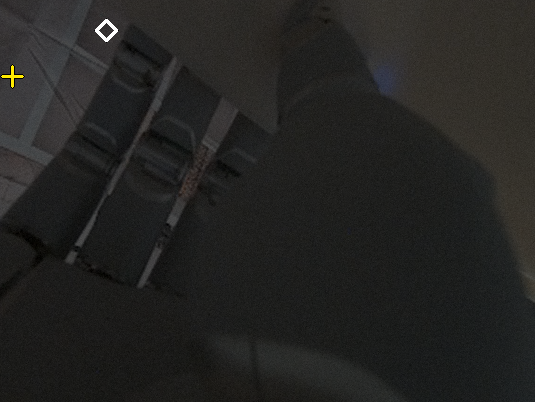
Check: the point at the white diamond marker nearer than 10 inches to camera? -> No
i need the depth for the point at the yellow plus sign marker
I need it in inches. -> 20.4 inches
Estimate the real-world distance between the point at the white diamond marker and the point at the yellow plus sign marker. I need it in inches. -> 6.2 inches
